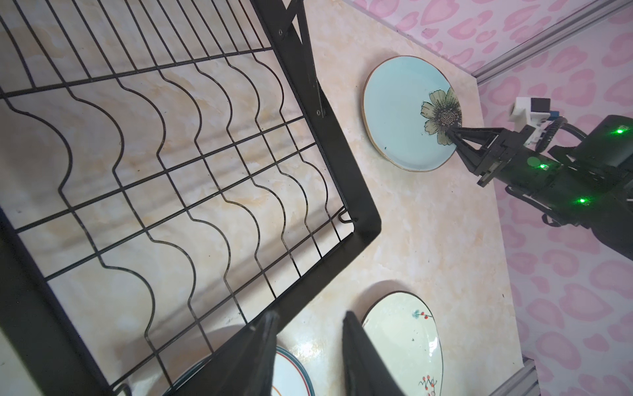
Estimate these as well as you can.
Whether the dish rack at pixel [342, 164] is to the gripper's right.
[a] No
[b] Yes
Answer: b
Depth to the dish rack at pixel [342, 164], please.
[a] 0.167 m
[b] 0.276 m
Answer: b
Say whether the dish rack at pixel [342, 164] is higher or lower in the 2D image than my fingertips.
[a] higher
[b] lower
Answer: a
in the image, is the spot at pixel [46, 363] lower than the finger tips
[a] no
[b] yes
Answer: b
